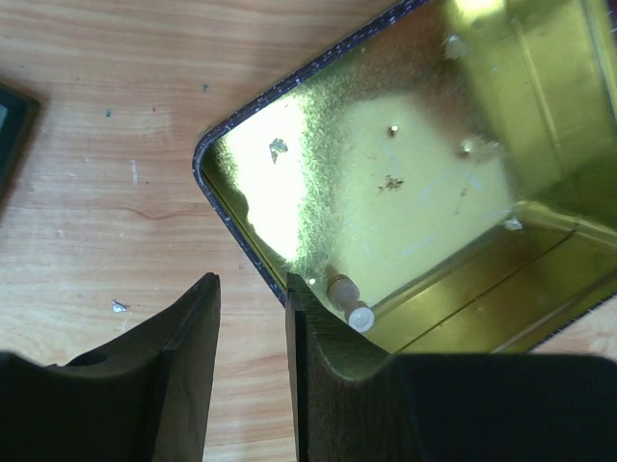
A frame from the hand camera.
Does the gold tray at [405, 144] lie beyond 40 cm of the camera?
no
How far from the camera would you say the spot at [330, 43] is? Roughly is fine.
around 20 cm
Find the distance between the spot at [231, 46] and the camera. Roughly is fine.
around 19 cm
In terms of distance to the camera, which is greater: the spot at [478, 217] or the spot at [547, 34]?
the spot at [478, 217]
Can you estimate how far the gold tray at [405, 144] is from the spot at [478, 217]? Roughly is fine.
around 6 cm
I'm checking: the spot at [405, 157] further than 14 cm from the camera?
yes
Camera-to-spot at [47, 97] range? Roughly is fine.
around 17 cm
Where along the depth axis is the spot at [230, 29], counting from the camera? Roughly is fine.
around 18 cm
